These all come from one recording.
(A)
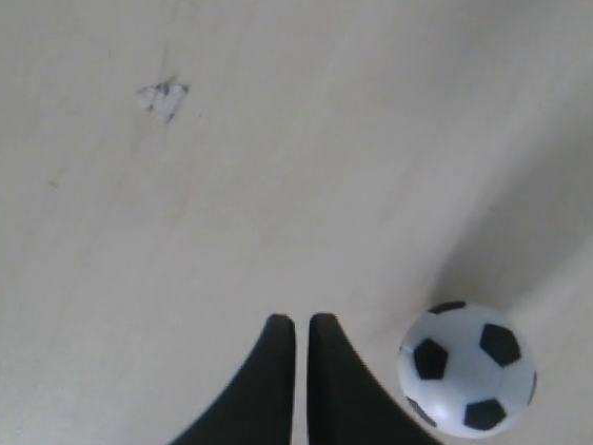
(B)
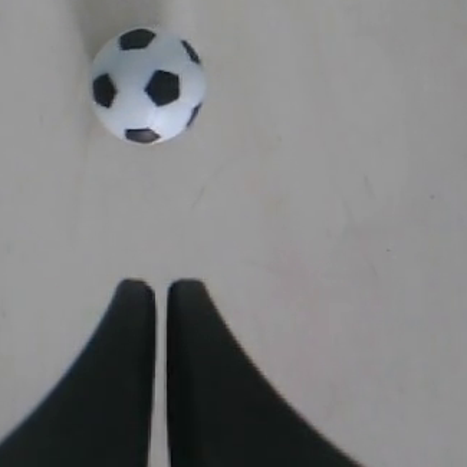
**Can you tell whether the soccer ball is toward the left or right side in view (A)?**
Right

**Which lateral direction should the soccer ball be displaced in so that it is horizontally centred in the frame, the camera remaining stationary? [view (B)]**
Right

